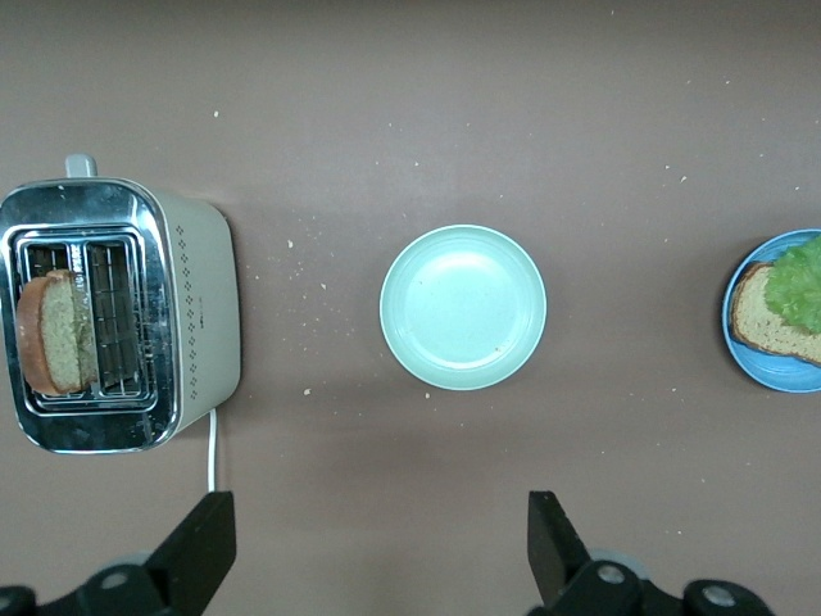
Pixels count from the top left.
<question>Which side of centre, left or right, is the only one the toaster at (149,253) is present in? Return JSON.</question>
<answer>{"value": "left"}</answer>
<question>To avoid crossing, the arm entering from the image's right edge should take which object, the toaster at (149,253) or the ruffled green lettuce leaf at (793,281)? Return JSON.</question>
<answer>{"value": "the ruffled green lettuce leaf"}</answer>
